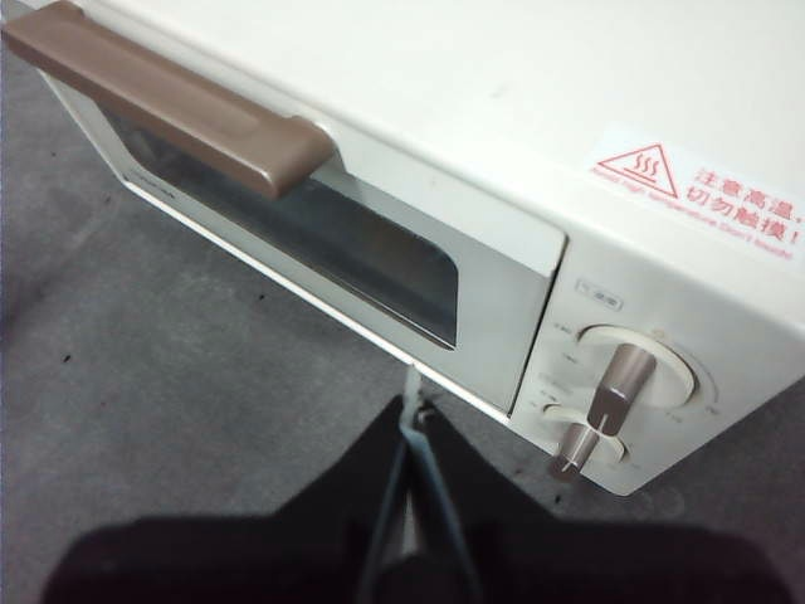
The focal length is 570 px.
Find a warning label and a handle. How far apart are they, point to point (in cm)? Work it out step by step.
Warning label: at (745, 210), depth ~ 14.0 cm
Handle: at (269, 151), depth ~ 17.2 cm
Gap across the image ~ 12.7 cm
Depth gap = 17.2 - 14.0 = 3.2 cm
Distance = sqrt(gap across the image**2 + depth gap**2) = sqrt(12.7**2 + 3.2**2) = 13.1 cm
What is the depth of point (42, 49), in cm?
19.6
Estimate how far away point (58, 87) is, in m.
0.31
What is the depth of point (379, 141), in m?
0.17
